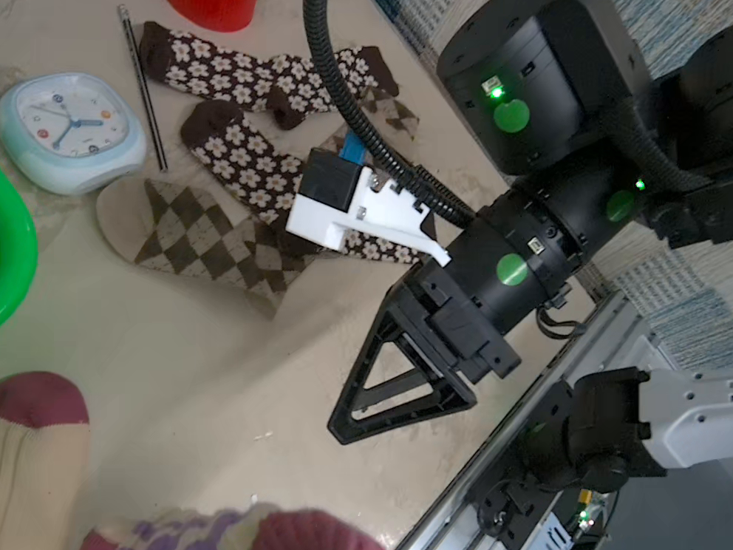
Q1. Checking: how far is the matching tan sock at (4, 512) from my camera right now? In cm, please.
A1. 31.1

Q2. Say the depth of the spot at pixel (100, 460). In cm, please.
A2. 34.7

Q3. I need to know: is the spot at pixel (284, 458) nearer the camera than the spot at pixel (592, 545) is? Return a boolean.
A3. True

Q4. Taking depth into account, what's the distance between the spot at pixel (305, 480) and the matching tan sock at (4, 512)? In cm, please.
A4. 20.8

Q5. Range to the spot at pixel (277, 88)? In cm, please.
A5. 57.3

